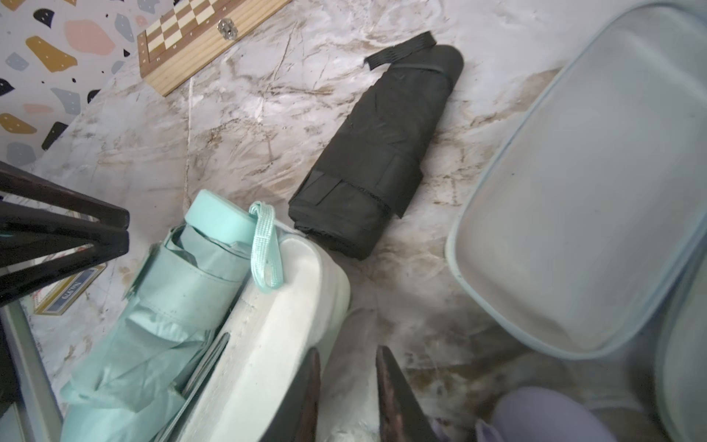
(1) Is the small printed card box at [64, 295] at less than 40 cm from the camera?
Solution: Yep.
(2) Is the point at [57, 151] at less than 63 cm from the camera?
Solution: Yep.
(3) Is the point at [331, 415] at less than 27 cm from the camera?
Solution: Yep.
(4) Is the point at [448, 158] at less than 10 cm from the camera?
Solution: Nope.
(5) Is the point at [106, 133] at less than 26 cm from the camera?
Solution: Nope.
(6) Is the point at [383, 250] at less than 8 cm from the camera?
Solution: Nope.
